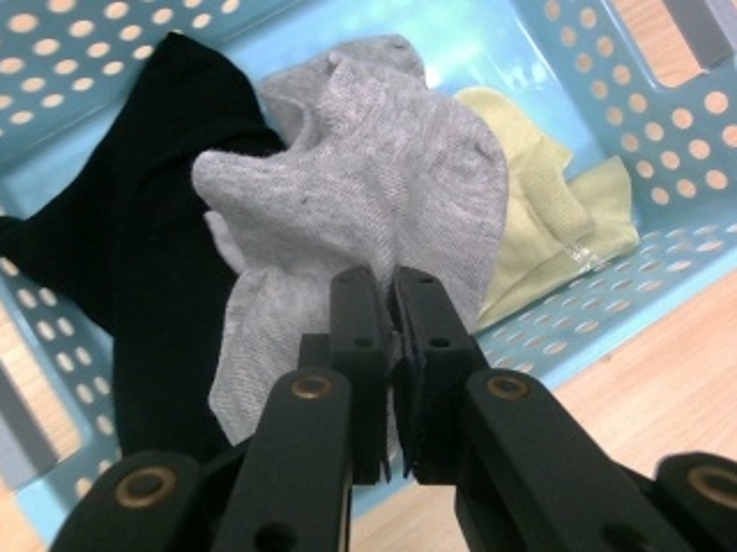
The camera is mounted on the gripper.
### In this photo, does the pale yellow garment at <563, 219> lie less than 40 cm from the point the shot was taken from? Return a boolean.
true

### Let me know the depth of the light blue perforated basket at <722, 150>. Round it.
21 cm

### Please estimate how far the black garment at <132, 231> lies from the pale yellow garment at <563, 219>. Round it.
19 cm

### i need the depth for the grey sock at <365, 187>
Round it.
13 cm

